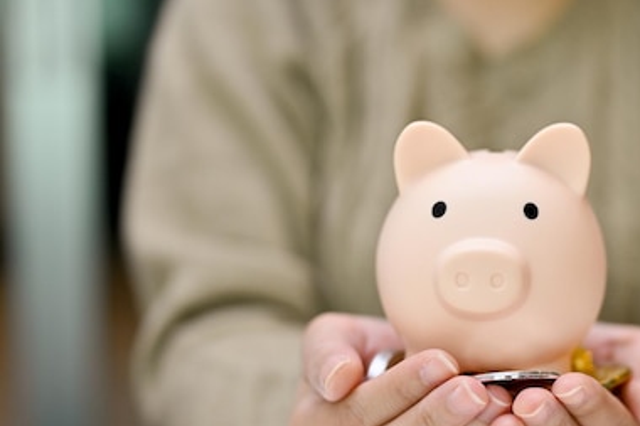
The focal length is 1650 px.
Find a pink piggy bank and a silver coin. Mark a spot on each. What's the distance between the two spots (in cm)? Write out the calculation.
Pink piggy bank: at (492, 250), depth: about 62.3 cm
Silver coin: at (519, 379), depth: about 62.8 cm
Gap in the image plane: about 5.0 cm
Depth gap = 62.8 - 62.3 = 0.5 cm
Straight-line distance = sqrt(gap in the image plane^2 + depth gap^2) = sqrt(5.0^2 + 0.5^2) = 5.0 cm
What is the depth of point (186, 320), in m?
0.90
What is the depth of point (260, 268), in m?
0.88
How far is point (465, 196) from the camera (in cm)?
63.2
